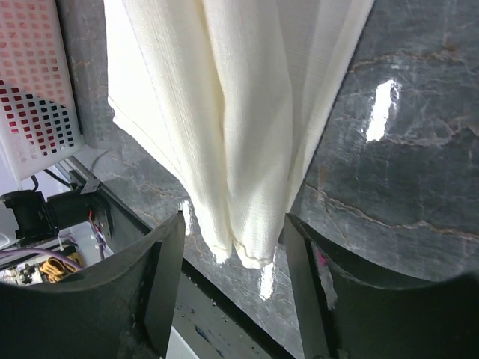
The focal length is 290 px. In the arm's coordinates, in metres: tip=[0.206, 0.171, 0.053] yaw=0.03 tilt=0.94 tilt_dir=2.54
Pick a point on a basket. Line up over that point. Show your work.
Basket: at (40, 134)
Where the gripper would land: (271, 204)
Offset right in the image ~ -0.393 m
Offset up in the image ~ -0.014 m, ignoring height (the point only appears above the landing spot because of the viewpoint)
Image right, in the arm's axes = (cos(yaw), sin(yaw)) = (cos(0.03), sin(0.03)) = (1.000, 0.030)
Image up, in the arm's axes = (-sin(yaw), cos(yaw)) = (-0.030, 1.000)
Move = offset right * image right + offset up * image up = -0.393 * (1.000, 0.030) + (-0.014) * (-0.030, 1.000) = (-0.393, -0.026) m
Target = tip + move = (0.206, 0.171) + (-0.393, -0.026) = (-0.187, 0.145) m
Distance to move = sqrt((-0.393)**2 + (-0.026)**2) = 0.394 m
Lined up to begin with (within 0.02 m)? 0.394 >= 0.02, so no
